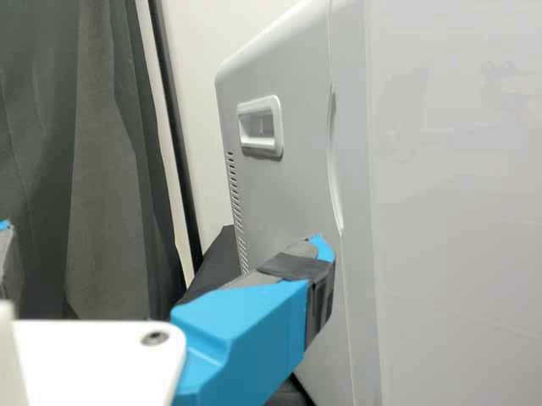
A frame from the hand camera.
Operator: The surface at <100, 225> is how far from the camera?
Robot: 0.725 m.
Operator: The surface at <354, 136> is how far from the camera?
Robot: 0.213 m.
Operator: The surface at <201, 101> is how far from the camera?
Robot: 1.034 m.
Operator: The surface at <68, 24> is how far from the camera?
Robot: 0.700 m.
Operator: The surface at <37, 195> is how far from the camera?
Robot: 0.689 m.
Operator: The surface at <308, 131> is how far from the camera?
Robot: 0.258 m.
